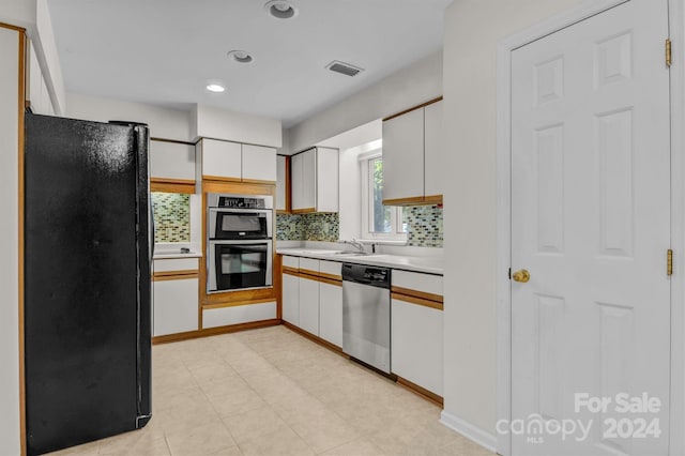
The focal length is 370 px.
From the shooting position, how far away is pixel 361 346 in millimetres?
3090

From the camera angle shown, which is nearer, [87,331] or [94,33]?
[87,331]

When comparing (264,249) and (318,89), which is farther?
(264,249)

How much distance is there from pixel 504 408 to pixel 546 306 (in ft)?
1.89

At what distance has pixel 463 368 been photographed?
2094 millimetres

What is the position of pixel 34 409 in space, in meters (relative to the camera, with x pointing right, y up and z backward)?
(-1.55, -0.92, -1.88)

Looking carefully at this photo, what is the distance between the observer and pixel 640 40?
4.59ft

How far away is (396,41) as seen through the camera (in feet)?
8.67

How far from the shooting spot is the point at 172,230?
4324mm

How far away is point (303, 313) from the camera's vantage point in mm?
4008

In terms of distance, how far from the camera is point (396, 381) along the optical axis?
2777 mm

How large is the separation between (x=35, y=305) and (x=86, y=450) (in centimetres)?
81

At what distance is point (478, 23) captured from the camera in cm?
200

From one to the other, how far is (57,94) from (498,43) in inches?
127

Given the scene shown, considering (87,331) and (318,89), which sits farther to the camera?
(318,89)

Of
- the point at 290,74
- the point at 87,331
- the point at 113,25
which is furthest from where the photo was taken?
the point at 290,74

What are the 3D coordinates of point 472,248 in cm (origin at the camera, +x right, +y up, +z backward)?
(72, -11, -205)

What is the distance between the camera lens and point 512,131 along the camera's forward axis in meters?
1.83

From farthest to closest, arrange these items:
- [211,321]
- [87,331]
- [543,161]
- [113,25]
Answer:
[211,321], [113,25], [87,331], [543,161]

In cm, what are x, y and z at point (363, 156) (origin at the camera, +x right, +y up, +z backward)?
(25, 86, -452)

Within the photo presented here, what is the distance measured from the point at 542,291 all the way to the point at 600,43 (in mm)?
1073

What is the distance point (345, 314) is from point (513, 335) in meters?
1.69

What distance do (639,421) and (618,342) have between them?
30 centimetres
